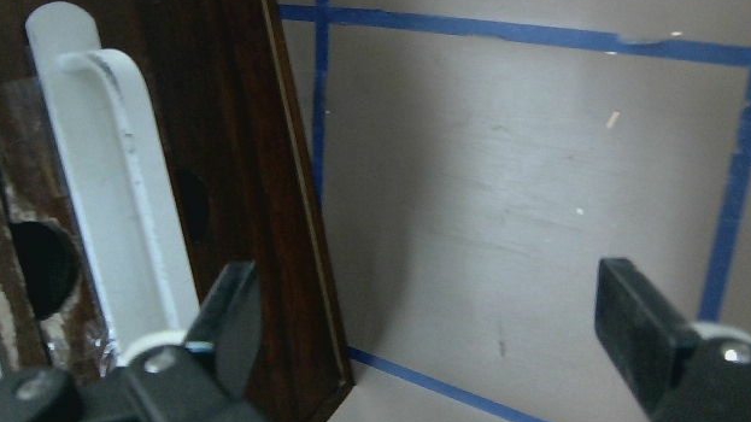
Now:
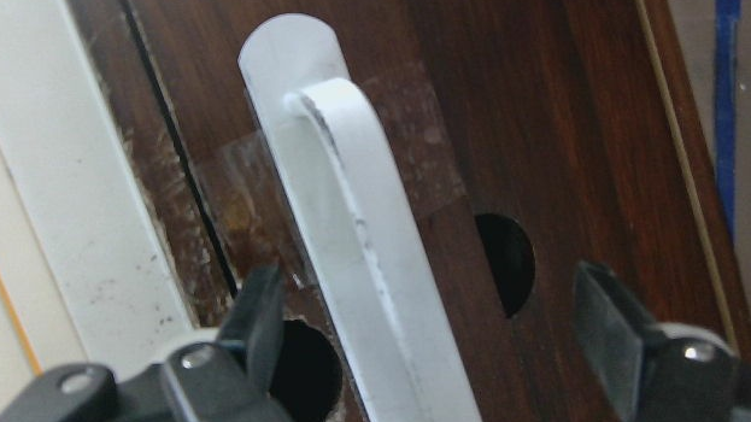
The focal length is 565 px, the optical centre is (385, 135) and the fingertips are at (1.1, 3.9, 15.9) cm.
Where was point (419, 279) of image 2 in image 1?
[162, 179]
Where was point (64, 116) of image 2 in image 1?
out of view
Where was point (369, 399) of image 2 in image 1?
[101, 283]
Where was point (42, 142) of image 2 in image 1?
out of view
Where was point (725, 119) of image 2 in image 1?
[318, 133]
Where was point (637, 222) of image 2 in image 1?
[270, 190]
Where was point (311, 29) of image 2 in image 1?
[80, 16]
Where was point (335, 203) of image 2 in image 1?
[91, 134]
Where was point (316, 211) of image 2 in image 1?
[75, 139]
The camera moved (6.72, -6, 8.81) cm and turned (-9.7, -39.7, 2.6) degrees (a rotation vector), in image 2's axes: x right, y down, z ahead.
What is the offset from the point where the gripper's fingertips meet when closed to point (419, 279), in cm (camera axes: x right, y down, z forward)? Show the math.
Same point in image 1: (162, 179)
Lens distortion: small
Corrected for the turn = (162, 179) rotated by (9.7, 39.7, -2.6) degrees = (571, 80)
Parallax in y = 80 - 279 = -199 px
Pixels from centre = 80 - 135 = -55 px
Depth = (focal length * move down - pixels from centre * move ahead) / parallax = (565 * (-6) - (-55) * 8.81) / (-199) = (-3390 - (-484.55)) / (-199) = -2905.45 / (-199) = 14.6 cm
Right of the camera = (x - centre x) * depth / focal length = (419 - 385) * 14.6 / 565 = 0.9 cm
Down from the camera = (y - centre y) * depth / focal length = (279 - 135) * 14.6 / 565 = 3.7 cm
From the fingertips = (right, down, depth) - fingertips = (0.9, 3.7, 14.6) - (1.1, 3.9, 15.9) = (-0.2, -0.2, -1.3) cm
If I closed now, would that point be between the fingertips? yes
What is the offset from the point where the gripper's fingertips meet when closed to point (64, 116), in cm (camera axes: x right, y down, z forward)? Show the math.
Same point in image 1: out of view, so can't triangulate
Depth ≈ 15.1 cm
Right of the camera = (x - centre x) * depth / focal length = (64 - 385) * 15.1 / 565 = -8.6 cm
Down from the camera = (y - centre y) * depth / focal length = (116 - 135) * 15.1 / 565 = -0.5 cm
From the fingertips = (right, down, depth) - fingertips = (-8.6, -0.5, 15.1) - (1.1, 3.9, 15.9) = (-9.7, -4.4, -0.8) cm
If I closed now, would that point be between the fingertips? no
